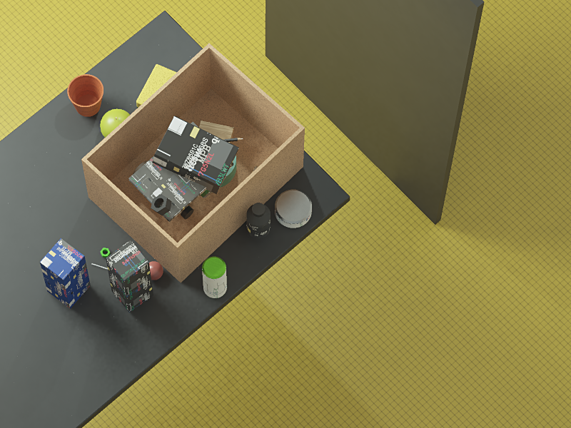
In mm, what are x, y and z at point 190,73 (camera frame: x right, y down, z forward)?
(-214, -318, 5096)

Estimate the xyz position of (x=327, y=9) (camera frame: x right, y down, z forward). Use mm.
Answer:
(102, -500, 5495)

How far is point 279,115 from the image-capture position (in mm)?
5040

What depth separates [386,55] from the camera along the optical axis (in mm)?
5384

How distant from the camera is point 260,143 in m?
5.220

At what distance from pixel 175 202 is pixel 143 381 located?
2.916ft

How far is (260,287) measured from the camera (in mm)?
5856

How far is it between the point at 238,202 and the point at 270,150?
25.4 cm

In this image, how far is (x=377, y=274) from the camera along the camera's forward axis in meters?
5.874

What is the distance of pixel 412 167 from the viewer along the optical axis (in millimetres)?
5770

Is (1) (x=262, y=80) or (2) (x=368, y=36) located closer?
(2) (x=368, y=36)

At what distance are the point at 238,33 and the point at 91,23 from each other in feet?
1.322

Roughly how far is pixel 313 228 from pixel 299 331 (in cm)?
71.2

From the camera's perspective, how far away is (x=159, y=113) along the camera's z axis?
512.0cm

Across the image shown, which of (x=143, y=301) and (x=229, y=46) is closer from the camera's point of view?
(x=143, y=301)

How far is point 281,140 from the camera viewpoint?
5.153m

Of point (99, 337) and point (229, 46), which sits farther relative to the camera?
point (229, 46)

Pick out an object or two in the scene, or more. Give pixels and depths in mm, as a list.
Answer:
- ball (155, 270): 5058 mm
- can (292, 208): 5124 mm
